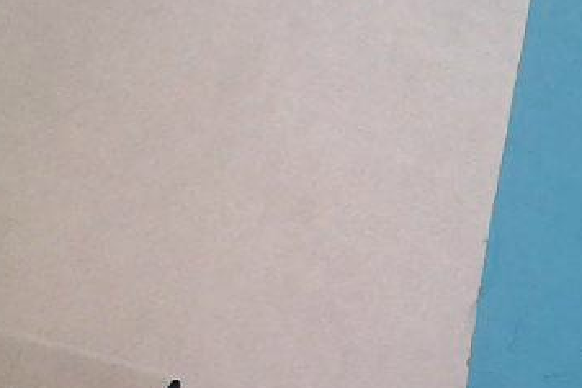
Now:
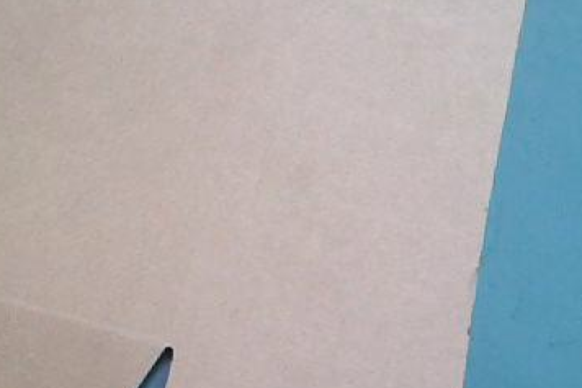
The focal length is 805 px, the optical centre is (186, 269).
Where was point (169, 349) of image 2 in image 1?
[176, 382]
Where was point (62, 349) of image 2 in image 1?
[73, 382]
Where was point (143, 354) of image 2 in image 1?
[151, 387]
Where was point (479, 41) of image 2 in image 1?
[479, 73]
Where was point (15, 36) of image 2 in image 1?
[25, 73]
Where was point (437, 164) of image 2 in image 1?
[436, 196]
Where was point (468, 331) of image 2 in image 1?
[466, 362]
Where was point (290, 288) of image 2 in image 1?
[293, 321]
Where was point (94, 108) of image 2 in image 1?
[101, 144]
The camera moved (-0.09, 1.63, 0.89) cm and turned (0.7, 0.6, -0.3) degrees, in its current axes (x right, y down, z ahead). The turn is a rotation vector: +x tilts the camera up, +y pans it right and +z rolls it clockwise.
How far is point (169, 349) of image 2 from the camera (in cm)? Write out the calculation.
In image 1: (176, 382)
Lens distortion: small
Corrected for the turn = (176, 382) rotated by (-0.7, -0.6, 0.3) degrees = (167, 392)
Parallax in y = 392 − 349 = 43 px
Pixels from centre = 392 − 269 = 123 px
Depth = (focal length × move down − pixels from centre × move ahead) / parallax = (805 × 1.63 − 123 × 0.89) / 43 = (1312.15 − 109.47) / 43 = 1202.68 / 43 = 28.0 cm
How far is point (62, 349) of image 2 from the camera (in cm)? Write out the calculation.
In image 1: (73, 382)
Lens distortion: small
Corrected for the turn = (73, 382) rotated by (-0.7, -0.6, 0.3) degrees = (64, 392)
Parallax in y = 392 − 349 = 43 px
Pixels from centre = 392 − 269 = 123 px
Depth = (focal length × move down − pixels from centre × move ahead) / parallax = (805 × 1.63 − 123 × 0.89) / 43 = (1312.15 − 109.47) / 43 = 1202.68 / 43 = 28.0 cm
